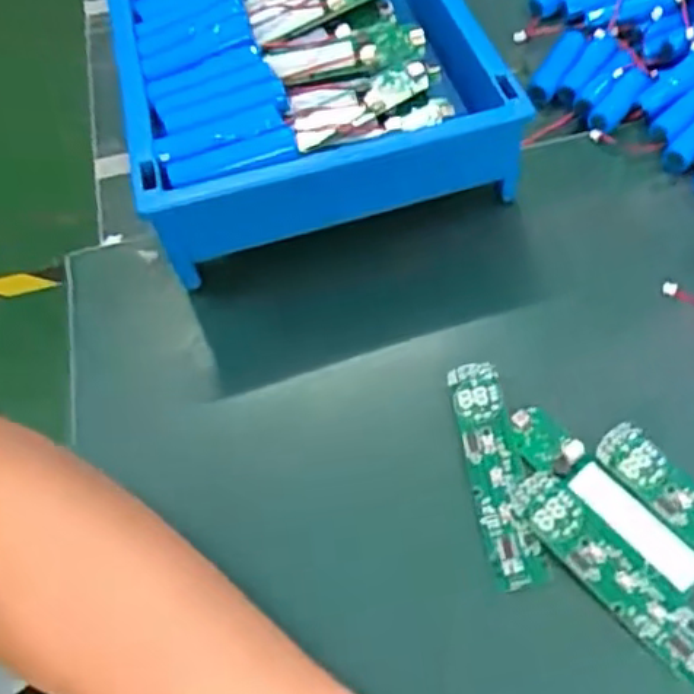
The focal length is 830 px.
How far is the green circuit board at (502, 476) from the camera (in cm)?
41.3
